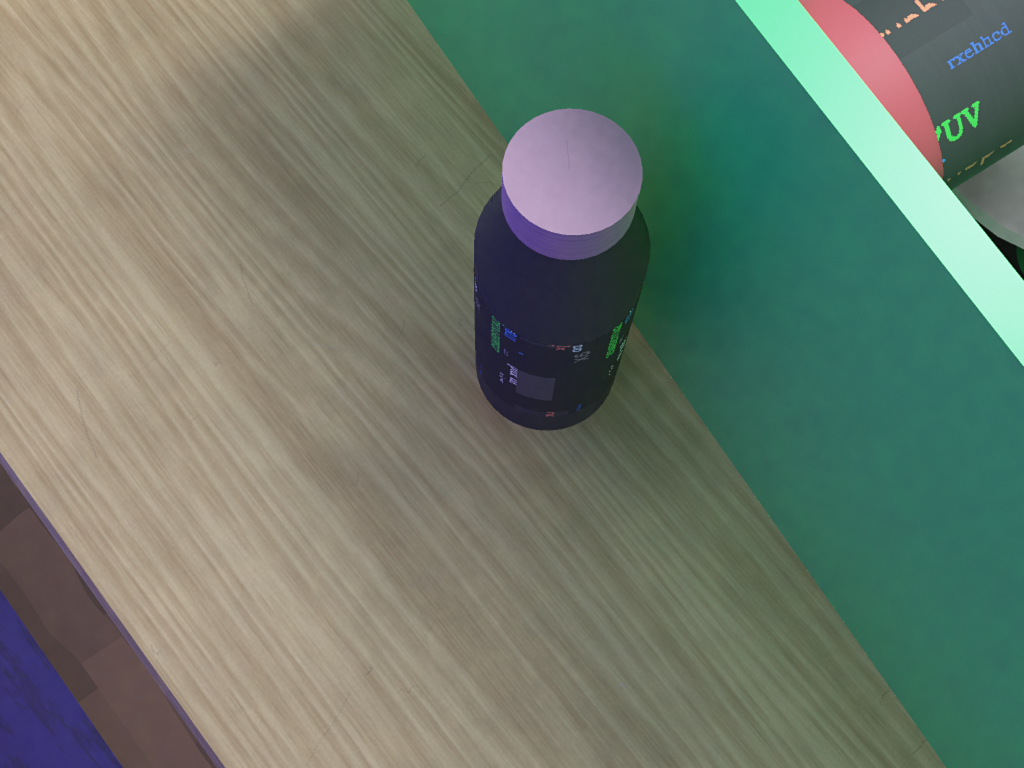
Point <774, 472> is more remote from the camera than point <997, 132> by 2.6 in.
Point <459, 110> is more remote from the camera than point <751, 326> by 4.2 in.
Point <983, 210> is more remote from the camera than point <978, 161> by 2.3 in.
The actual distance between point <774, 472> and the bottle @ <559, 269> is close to 4.1 in.
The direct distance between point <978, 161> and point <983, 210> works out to 2.5 in.
